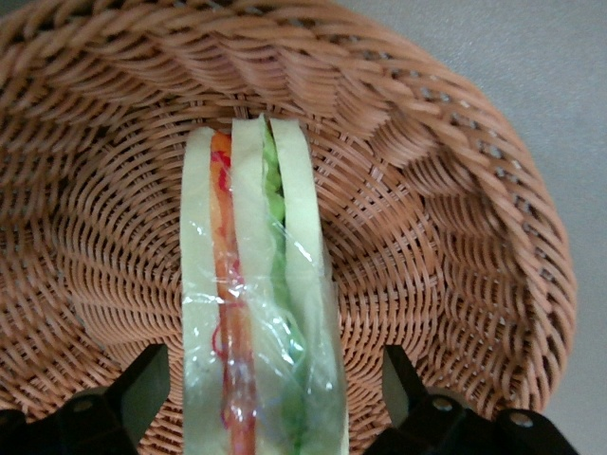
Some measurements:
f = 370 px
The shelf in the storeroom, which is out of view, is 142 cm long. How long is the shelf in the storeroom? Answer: The shelf in the storeroom is 142 cm long.
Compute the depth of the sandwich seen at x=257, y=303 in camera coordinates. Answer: 0.121 m
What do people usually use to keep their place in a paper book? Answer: A bookmark
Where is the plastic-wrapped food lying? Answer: Inside the wicker basket
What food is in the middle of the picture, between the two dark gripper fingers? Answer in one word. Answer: Sandwich
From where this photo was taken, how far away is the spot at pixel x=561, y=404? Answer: 0.237 m
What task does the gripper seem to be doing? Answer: It seems to be picking up a wrapped sandwich from a basket or placing it there.
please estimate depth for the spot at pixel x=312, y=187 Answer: 0.137 m
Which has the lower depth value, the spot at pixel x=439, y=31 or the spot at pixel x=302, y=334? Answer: the spot at pixel x=302, y=334
